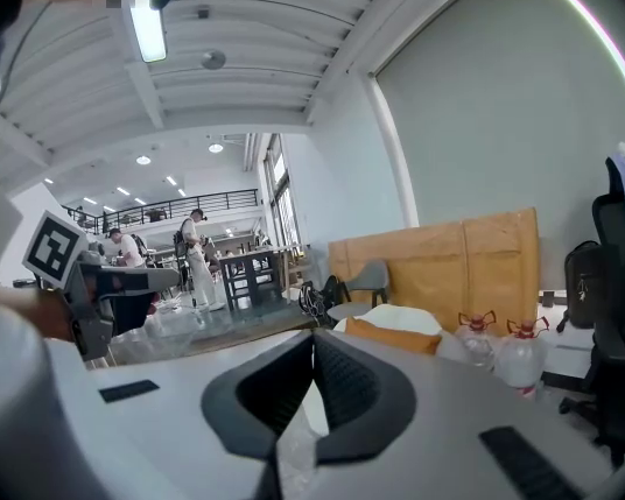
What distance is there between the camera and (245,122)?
5.953ft

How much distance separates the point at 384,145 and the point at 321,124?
118.1 centimetres

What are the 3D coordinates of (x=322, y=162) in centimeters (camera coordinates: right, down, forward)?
(13.3, -115.7, 216.4)

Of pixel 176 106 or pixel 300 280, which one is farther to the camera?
pixel 300 280

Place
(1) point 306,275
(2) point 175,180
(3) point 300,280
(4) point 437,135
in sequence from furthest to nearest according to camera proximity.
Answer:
(2) point 175,180
(3) point 300,280
(1) point 306,275
(4) point 437,135

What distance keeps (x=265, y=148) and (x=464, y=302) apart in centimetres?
663.9

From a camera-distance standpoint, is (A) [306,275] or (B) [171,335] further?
(A) [306,275]

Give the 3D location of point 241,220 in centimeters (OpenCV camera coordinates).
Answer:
(-258.0, -105.6, 609.6)

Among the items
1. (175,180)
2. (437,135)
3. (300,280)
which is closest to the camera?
(437,135)

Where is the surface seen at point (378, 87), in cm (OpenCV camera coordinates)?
(64.3, -155.9, 125.6)

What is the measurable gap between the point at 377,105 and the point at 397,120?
0.749 feet

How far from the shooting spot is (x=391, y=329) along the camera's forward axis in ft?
2.721

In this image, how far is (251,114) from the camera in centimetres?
183.5

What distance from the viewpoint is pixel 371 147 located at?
1.367 meters

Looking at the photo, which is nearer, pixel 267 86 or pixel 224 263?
pixel 267 86

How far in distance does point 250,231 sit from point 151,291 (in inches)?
255.11

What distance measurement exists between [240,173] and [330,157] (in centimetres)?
548.8

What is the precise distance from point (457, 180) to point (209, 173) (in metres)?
7.170

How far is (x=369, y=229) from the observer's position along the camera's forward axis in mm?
1637

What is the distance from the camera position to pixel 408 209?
1274 millimetres

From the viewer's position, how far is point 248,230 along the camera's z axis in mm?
6227

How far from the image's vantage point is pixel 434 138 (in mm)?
1006

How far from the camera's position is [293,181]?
129.25 inches
